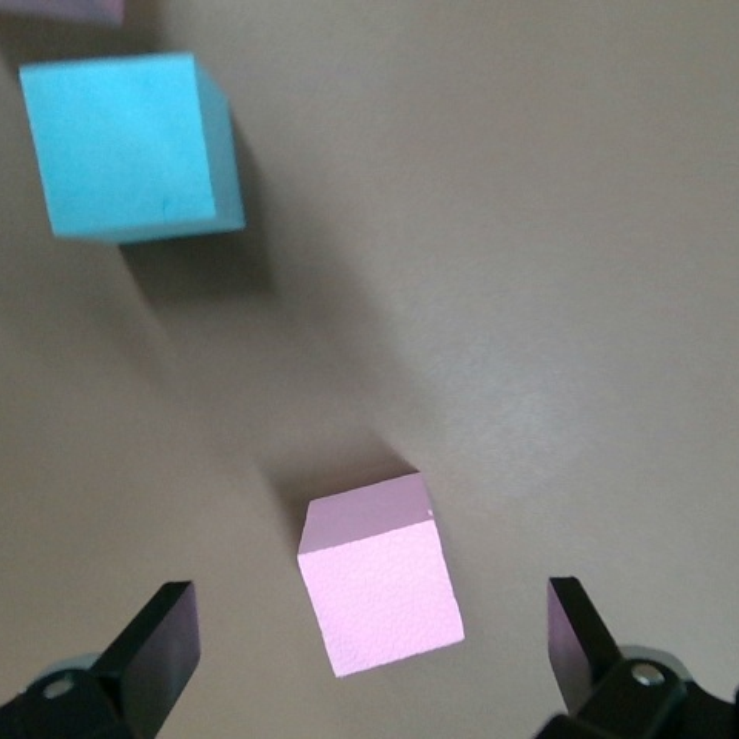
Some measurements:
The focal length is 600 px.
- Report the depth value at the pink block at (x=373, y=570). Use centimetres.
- Approximately 25.0 cm.
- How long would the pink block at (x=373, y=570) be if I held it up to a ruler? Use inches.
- Around 3.2 in, longest side.
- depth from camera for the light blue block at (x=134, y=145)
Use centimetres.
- Around 22.0 cm.
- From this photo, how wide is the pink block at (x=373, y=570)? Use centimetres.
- Maybe 5.7 cm.
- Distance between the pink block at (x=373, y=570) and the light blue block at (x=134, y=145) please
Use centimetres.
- Around 19.1 cm, point to point.
